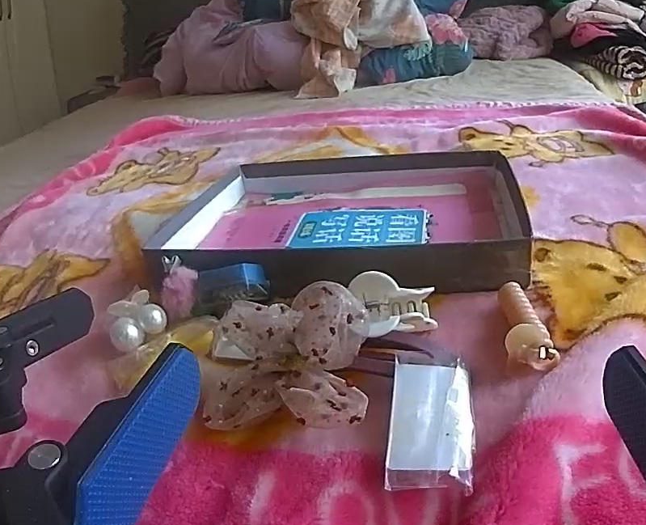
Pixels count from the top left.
Distance of pixel column 601, row 39 from the lens? Use centimetres. 141.0 cm
Distance of pixel column 432, row 264 from the lens? Use centimetres. 33.4 cm
Distance of pixel column 540, row 158 from the lens? Use centimetres. 58.0 cm
